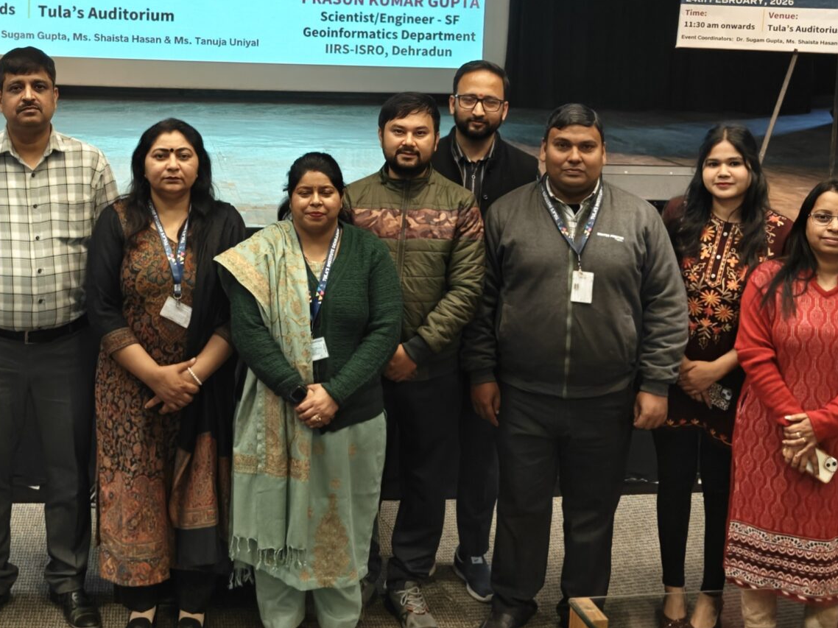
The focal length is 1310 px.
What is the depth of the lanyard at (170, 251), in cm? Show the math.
Edges: (149, 200), (176, 299)
Actual size ≈ 29.5 cm
Size in the image = √((176 − 149)² + (299 − 200)²) = 103 px
Distance from the camera = focal length × actual size ÷ size in the image = 1310 × 29.5 ÷ 103 = 375.2 cm
